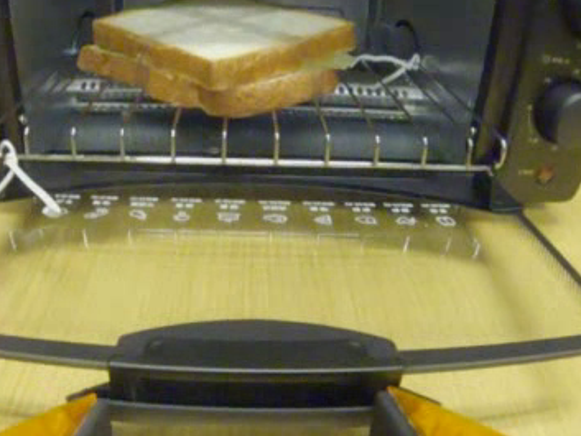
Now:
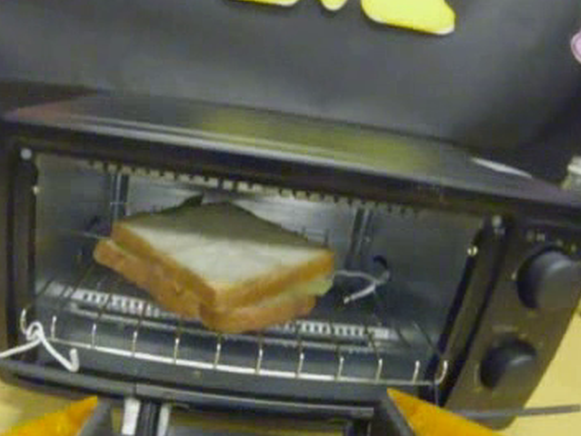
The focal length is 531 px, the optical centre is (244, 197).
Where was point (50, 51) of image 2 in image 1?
out of view
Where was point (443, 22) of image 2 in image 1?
out of view
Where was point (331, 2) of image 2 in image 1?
out of view
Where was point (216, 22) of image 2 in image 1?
out of view
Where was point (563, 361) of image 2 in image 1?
out of view
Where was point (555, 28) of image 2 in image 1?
out of view
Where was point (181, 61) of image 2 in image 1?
out of view
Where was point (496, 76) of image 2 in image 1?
out of view
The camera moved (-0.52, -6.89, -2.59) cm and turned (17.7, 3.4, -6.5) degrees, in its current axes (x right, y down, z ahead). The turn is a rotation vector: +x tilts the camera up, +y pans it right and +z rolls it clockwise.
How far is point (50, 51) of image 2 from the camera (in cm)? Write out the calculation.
In image 1: out of view, so can't triangulate
Estimated depth ~ 66.1 cm
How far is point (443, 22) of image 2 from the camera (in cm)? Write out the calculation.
In image 1: out of view, so can't triangulate
Estimated depth ~ 70.3 cm
